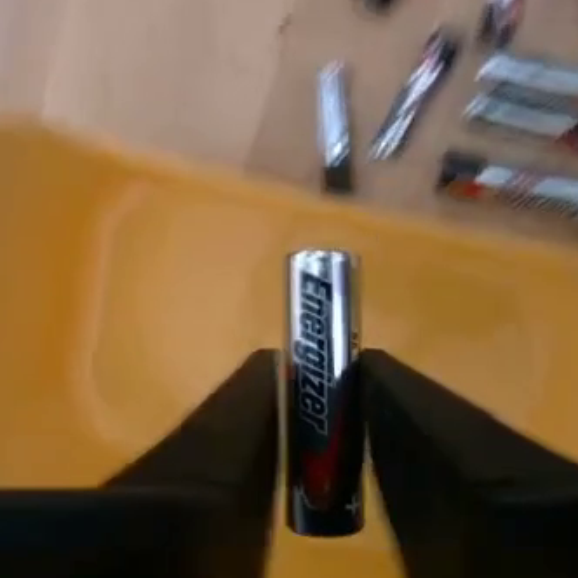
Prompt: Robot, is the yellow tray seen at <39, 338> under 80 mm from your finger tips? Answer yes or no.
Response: no

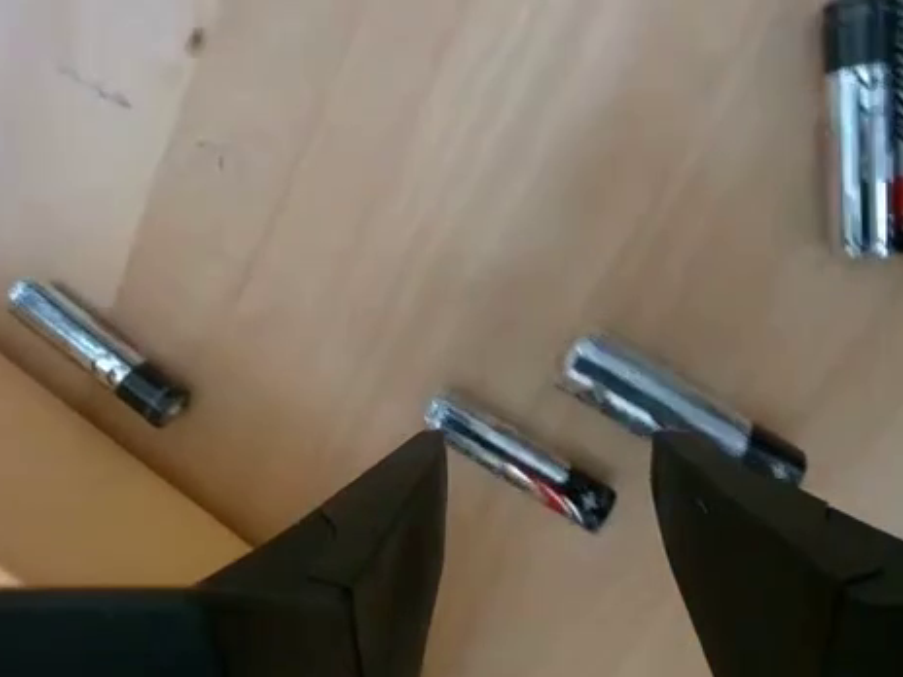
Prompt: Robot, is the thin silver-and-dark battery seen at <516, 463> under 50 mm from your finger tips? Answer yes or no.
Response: yes

